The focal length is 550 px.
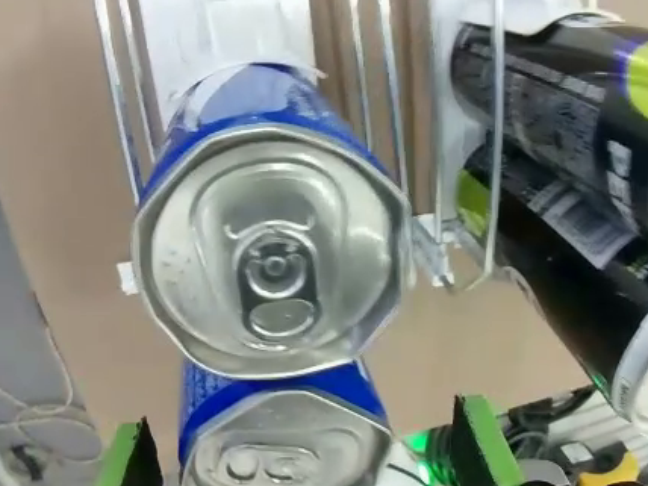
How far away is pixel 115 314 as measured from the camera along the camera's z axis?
258mm

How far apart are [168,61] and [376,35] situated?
0.280 ft

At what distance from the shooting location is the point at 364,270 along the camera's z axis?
0.102 meters

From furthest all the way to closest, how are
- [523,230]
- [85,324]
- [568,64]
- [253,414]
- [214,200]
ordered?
1. [85,324]
2. [523,230]
3. [568,64]
4. [253,414]
5. [214,200]

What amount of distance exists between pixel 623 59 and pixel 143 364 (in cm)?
25.6

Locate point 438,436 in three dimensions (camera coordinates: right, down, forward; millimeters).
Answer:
(113, 187, 506)

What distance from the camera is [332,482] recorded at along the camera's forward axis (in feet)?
0.421

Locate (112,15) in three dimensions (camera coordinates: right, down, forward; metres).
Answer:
(-0.083, -0.091, 0.195)

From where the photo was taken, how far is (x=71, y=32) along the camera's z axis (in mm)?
196

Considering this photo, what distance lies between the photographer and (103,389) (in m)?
0.278

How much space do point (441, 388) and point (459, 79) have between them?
185 millimetres

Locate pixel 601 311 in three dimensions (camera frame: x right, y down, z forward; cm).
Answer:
(8.0, 1.9, 14.4)

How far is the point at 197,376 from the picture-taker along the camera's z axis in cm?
12.6

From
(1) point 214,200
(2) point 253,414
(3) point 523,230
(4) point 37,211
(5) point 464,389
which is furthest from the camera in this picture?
(5) point 464,389

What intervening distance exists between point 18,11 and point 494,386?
328 millimetres

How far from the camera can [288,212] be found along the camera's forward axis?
0.094 metres

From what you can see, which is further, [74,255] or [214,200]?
[74,255]

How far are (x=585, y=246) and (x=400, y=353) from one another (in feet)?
0.518

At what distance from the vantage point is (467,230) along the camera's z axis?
25.4 centimetres

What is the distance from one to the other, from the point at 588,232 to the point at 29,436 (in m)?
1.666

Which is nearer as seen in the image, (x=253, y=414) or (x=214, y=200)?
(x=214, y=200)

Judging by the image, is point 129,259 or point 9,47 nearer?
point 9,47

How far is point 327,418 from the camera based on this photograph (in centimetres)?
11.9
